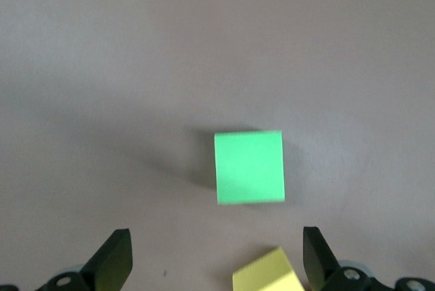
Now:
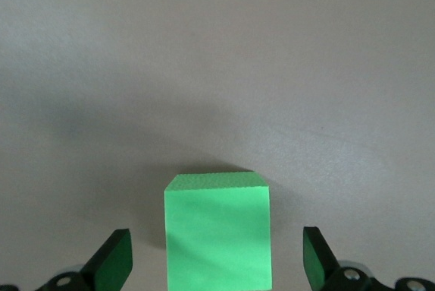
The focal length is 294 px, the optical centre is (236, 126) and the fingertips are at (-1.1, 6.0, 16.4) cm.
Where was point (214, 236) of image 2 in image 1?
[247, 165]
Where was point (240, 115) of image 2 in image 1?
[259, 92]
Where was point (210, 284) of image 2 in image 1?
[244, 196]
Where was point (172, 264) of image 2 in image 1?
[219, 183]
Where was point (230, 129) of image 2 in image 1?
[252, 103]
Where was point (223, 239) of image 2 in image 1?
[253, 167]
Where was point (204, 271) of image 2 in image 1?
[241, 188]
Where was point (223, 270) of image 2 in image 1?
[252, 187]
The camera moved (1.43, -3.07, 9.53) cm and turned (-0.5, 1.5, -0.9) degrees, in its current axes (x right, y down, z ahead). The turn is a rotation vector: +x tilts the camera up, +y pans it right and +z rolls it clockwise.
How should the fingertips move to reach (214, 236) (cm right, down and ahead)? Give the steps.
In image 1: (247, 165)
Lens distortion: small
Corrected for the turn = (247, 165) rotated by (0.5, -1.5, 0.9) degrees = (239, 162)
Shift in y = 162 - 236 = -74 px
Pixels from centre = 162 - 126 = 36 px
Depth = (focal length · move down - pixels from centre · move ahead) / shift = (294 · (-3.07) - 36 · 9.53) / (-74) = (-902.58 - 343.08) / (-74) = -1245.66 / (-74) = 16.8 cm
Right of the camera = (x - centre x) · depth / focal length = (214 - 236) · 16.8 / 294 = -1.3 cm
Down from the camera = (y - centre y) · depth / focal length = (236 - 126) · 16.8 / 294 = 6.3 cm
Offset = (right, down, depth) - fingertips = (-1.3, 6.3, 16.8) - (-1.1, 6.0, 16.4) = (-0.2, 0.3, 0.4) cm
Would closing now pinch that exact spot? yes
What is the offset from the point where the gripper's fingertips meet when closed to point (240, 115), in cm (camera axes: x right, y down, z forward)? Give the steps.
In image 1: (259, 92)
Lens distortion: small
Corrected for the turn = (259, 92) rotated by (0.5, -1.5, 0.9) degrees = (252, 90)
Shift in y = 90 - 115 = -25 px
Pixels from centre = 90 - 126 = -36 px
Depth = (focal length · move down - pixels from centre · move ahead) / shift = (294 · (-3.07) - (-36) · 9.53) / (-25) = (-902.58 - (-343.08)) / (-25) = -559.5 / (-25) = 22.4 cm
Right of the camera = (x - centre x) · depth / focal length = (240 - 236) · 22.4 / 294 = 0.3 cm
Down from the camera = (y - centre y) · depth / focal length = (115 - 126) · 22.4 / 294 = -0.8 cm
Offset = (right, down, depth) - fingertips = (0.3, -0.8, 22.4) - (-1.1, 6.0, 16.4) = (1.4, -6.8, 6.0) cm
Would closing now pinch that exact spot? no
